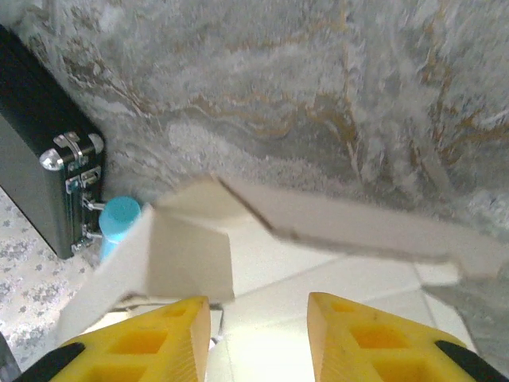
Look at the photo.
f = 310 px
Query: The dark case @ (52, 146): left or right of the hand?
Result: left
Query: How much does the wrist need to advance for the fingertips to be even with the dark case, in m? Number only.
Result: 0.226
